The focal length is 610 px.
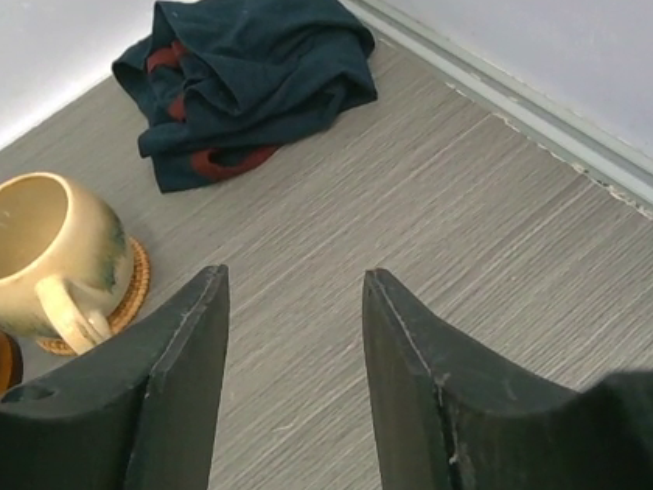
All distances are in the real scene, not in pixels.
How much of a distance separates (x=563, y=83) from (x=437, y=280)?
0.165 meters

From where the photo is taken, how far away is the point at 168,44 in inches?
19.12

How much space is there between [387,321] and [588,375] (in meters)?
0.254

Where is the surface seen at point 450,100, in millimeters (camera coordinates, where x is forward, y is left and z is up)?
(451, -92, 107)

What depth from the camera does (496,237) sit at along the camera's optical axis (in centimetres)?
37.9

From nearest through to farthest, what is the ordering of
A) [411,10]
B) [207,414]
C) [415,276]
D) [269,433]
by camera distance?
[207,414] < [269,433] < [415,276] < [411,10]

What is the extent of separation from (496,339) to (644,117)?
0.547 ft

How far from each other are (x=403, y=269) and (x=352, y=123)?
0.450 feet

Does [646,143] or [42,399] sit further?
[646,143]

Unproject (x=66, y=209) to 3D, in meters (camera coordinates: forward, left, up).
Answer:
(0.395, 0.172, 0.024)

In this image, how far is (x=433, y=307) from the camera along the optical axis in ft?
1.201

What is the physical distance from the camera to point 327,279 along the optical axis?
39.6cm

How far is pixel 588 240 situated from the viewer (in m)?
0.362

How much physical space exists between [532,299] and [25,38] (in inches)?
19.63

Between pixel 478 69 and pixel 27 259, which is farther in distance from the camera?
pixel 478 69

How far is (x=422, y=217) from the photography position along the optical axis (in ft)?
1.319

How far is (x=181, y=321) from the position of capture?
10.6 cm

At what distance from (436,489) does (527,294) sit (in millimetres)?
302

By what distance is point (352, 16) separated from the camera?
1.571ft

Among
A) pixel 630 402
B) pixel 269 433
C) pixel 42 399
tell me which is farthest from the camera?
pixel 269 433

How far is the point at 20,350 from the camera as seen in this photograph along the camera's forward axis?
43.4 cm

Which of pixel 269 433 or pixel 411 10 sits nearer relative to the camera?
pixel 269 433

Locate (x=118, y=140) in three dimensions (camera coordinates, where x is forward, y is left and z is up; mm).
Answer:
(532, 185, 93)
